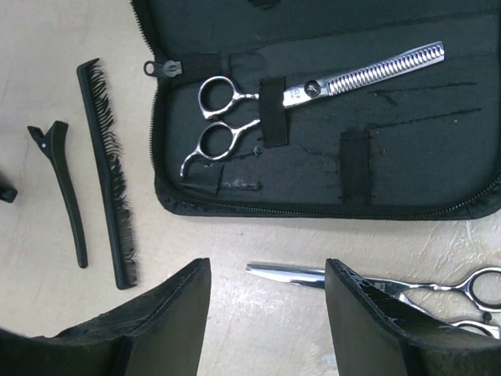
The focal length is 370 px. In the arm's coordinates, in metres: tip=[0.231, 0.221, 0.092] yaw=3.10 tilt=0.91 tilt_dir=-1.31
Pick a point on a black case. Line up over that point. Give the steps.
Black case: at (401, 151)
Where the gripper would land: (314, 253)
Gap right in the picture ≈ 0.052 m
Gap up in the picture ≈ 0.057 m
Picture right, in the arm's axes = (cos(yaw), sin(yaw)) = (cos(3.10), sin(3.10)) = (-0.999, 0.042)
Picture up, in the arm's axes = (-sin(yaw), cos(yaw)) = (-0.042, -0.999)
Move = gap right × picture right + gap up × picture up = 0.052 × (-0.999, 0.042) + 0.057 × (-0.042, -0.999) = (-0.054, -0.055) m
New position = tip + move = (0.231, 0.221) + (-0.054, -0.055) = (0.177, 0.166) m
Length of the move = √((-0.054)² + (-0.055)²) = 0.077 m
Already lined up (within 0.02 m)? 0.077 ≥ 0.02, so no
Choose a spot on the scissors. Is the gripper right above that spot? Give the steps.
Scissors: at (331, 86)
Where the gripper would land: (314, 253)
Gap right in the picture ≈ 0.014 m
Gap up in the picture ≈ 0.097 m
Picture right, in the arm's axes = (cos(yaw), sin(yaw)) = (cos(3.10), sin(3.10)) = (-0.999, 0.042)
Picture up, in the arm's axes = (-sin(yaw), cos(yaw)) = (-0.042, -0.999)
Move = gap right × picture right + gap up × picture up = 0.014 × (-0.999, 0.042) + 0.097 × (-0.042, -0.999) = (-0.018, -0.096) m
New position = tip + move = (0.231, 0.221) + (-0.018, -0.096) = (0.213, 0.125) m
Length of the move = √((-0.018)² + (-0.096)²) = 0.098 m
Lined up (within 0.02 m)? 0.098 ≥ 0.02, so no
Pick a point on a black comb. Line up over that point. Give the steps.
Black comb: at (90, 73)
Where the gripper would land: (314, 253)
Gap right in the picture ≈ -0.168 m
Gap up in the picture ≈ 0.130 m
Picture right, in the arm's axes = (cos(yaw), sin(yaw)) = (cos(3.10), sin(3.10)) = (-0.999, 0.042)
Picture up, in the arm's axes = (-sin(yaw), cos(yaw)) = (-0.042, -0.999)
Move = gap right × picture right + gap up × picture up = -0.168 × (-0.999, 0.042) + 0.130 × (-0.042, -0.999) = (0.162, -0.137) m
New position = tip + move = (0.231, 0.221) + (0.162, -0.137) = (0.393, 0.084) m
Length of the move = √(0.162² + (-0.137)²) = 0.212 m
Already lined up (within 0.02 m)? 0.212 ≥ 0.02, so no
